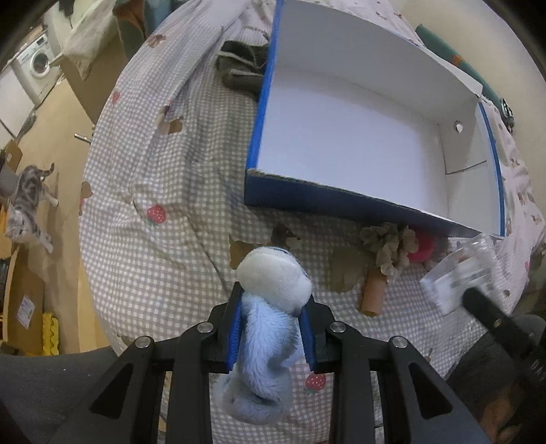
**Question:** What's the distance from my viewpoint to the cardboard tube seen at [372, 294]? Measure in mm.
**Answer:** 201 mm

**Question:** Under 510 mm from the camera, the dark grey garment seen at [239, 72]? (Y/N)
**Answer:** Y

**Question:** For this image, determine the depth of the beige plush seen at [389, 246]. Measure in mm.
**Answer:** 202 mm

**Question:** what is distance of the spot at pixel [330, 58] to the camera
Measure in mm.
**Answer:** 208 mm

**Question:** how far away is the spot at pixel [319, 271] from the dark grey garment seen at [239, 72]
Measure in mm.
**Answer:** 306 mm

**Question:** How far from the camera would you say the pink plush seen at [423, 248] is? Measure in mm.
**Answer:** 212 mm

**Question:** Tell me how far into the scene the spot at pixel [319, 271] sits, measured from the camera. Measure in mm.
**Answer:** 209 mm

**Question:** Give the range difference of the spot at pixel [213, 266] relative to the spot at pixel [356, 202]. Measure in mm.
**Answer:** 56 mm

